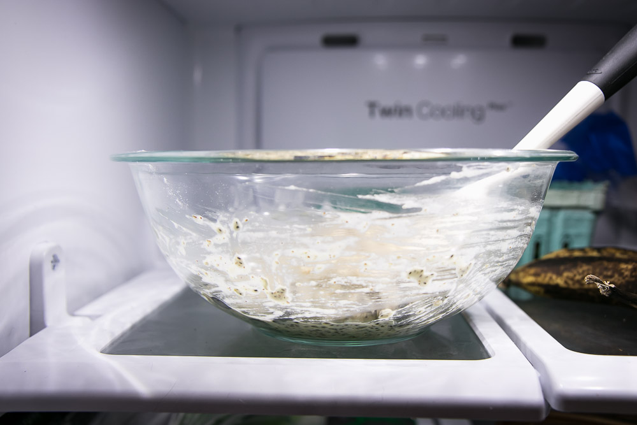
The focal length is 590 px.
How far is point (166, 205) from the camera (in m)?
0.34
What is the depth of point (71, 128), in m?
0.42
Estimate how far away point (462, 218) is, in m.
0.32
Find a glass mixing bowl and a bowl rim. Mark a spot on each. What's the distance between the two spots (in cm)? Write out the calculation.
Glass mixing bowl: at (342, 232), depth ~ 31.6 cm
Bowl rim: at (339, 155), depth ~ 29.1 cm
Gap in the image plane ~ 3.9 cm
Depth gap = 31.6 - 29.1 = 2.5 cm
Distance = sqrt(gap in the image plane**2 + depth gap**2) = sqrt(3.9**2 + 2.5**2) = 4.6 cm
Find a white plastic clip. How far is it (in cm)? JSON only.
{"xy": [46, 287], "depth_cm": 38.4}
